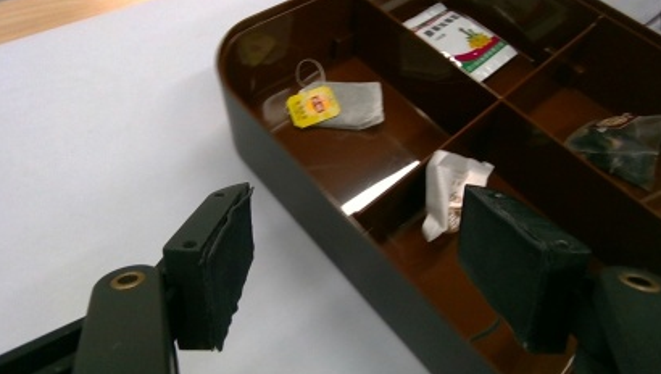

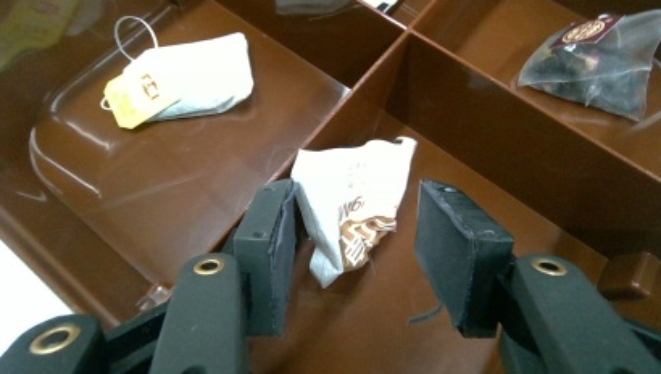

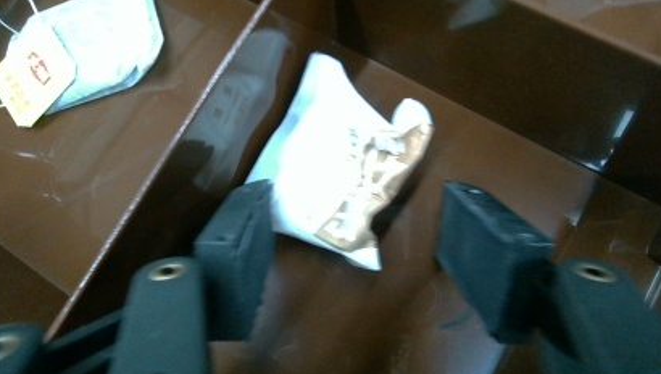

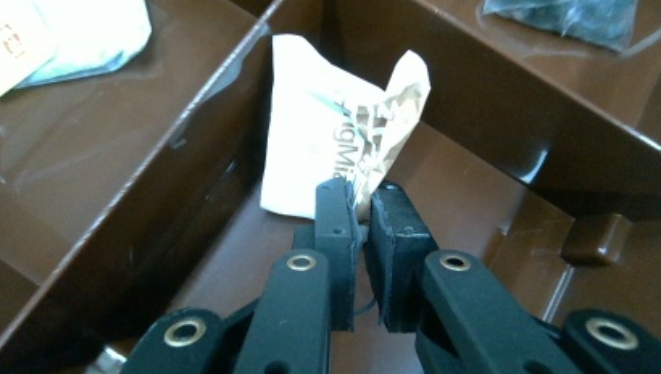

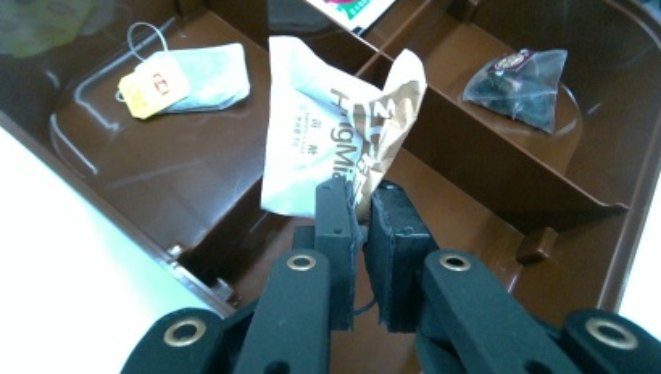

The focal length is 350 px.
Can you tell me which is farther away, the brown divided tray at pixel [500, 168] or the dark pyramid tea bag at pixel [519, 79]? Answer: dark pyramid tea bag
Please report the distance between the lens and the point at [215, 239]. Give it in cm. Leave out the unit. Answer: 13.3
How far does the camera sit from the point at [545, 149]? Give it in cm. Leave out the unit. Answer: 21.9
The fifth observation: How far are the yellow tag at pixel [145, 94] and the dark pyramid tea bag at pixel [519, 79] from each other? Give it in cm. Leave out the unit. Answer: 20.8
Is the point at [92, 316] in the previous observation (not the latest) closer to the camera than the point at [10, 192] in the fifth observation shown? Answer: Yes.
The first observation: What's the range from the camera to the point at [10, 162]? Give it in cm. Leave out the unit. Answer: 20.8
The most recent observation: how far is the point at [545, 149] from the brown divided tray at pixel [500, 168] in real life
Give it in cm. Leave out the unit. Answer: 7.3
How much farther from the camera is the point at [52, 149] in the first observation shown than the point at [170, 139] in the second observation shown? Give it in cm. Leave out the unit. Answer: 6.0
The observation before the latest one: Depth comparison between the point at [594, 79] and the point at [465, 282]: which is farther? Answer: point at [594, 79]
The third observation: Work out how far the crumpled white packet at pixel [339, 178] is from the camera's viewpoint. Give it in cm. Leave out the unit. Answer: 9.0
